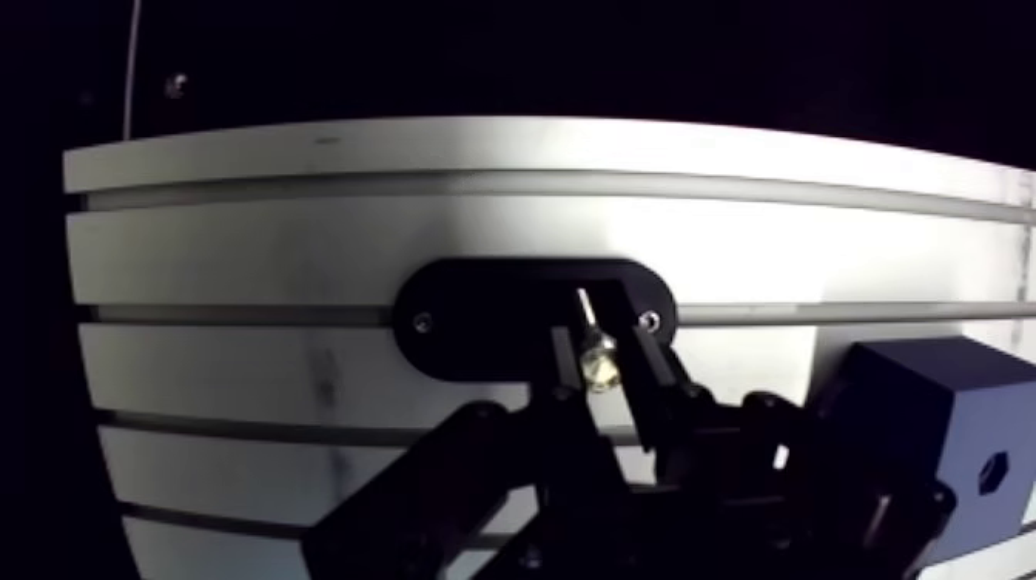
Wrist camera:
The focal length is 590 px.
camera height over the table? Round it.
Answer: 0.22 m.
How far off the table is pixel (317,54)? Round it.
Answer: 0.00 m.
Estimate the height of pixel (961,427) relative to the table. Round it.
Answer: 0.07 m.
